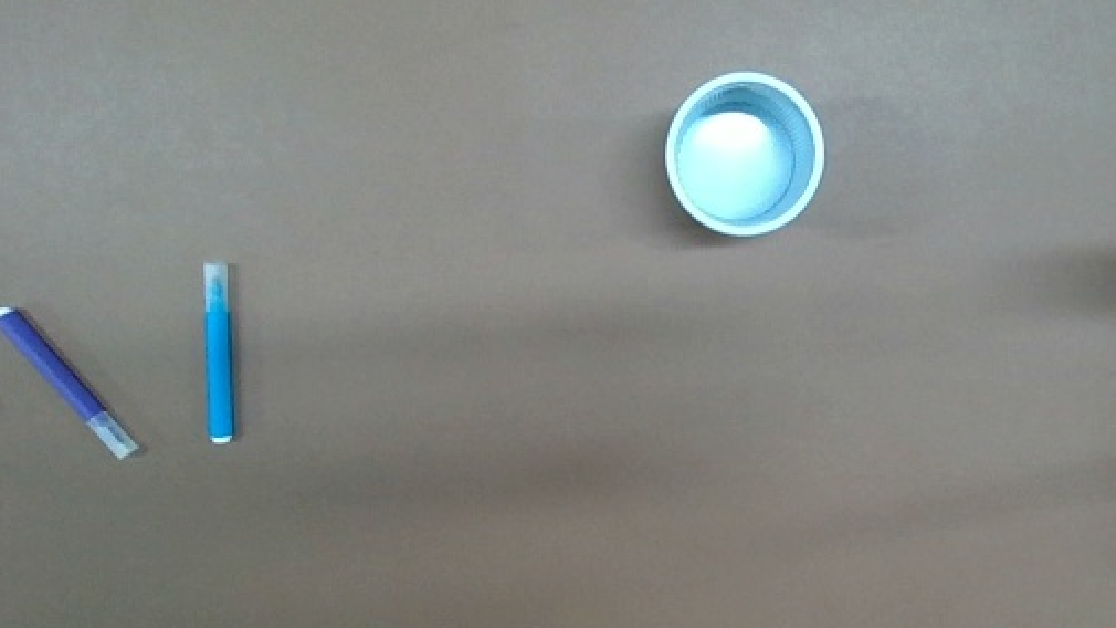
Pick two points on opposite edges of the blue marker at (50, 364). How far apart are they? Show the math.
True span ≈ 13.0 cm
Opposite edges: (0, 309), (129, 452)
Span in the image = √((129 − 0)² + (452 − 309)²) = 193 px
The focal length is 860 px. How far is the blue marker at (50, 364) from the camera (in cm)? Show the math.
Depth = focal length × true span / span in the image = 860 × 13.0 / 193 = 57.9 cm
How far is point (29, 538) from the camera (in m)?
0.657
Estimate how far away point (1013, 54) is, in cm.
55.7
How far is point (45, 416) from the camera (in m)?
0.632
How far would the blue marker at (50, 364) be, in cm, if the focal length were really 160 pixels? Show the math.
Depth = focal length × true span / span in the image = 160 × 13.0 / 193 = 10.8 cm
